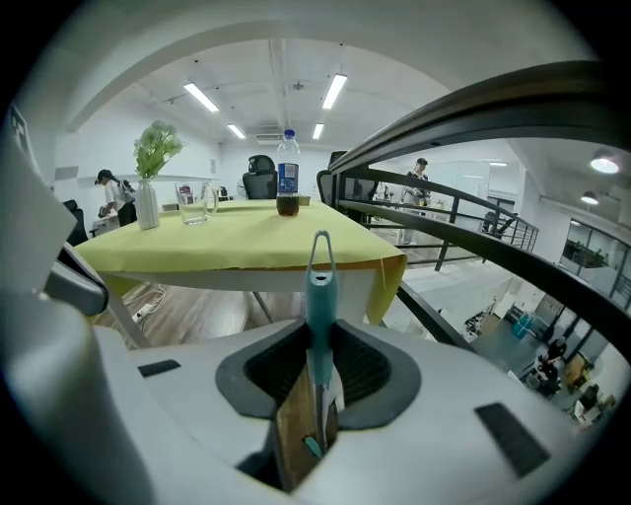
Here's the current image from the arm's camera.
The distance between the lens and the teal plastic broom handle near (x=318, y=286) is 9 cm.
The surface at (x=318, y=312) appears at a camera distance of 9 cm.
The distance between the lens and the surface at (x=415, y=202) is 223 cm.
